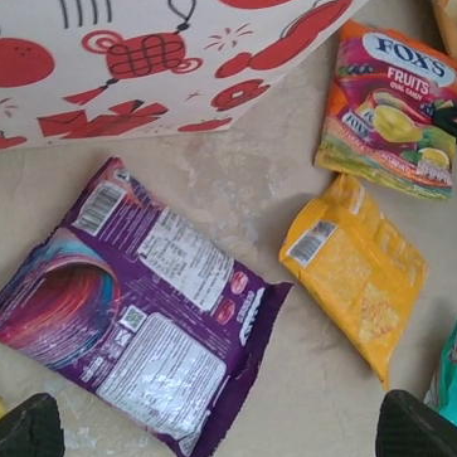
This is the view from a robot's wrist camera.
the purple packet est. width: 15 centimeters
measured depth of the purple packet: 28 centimeters
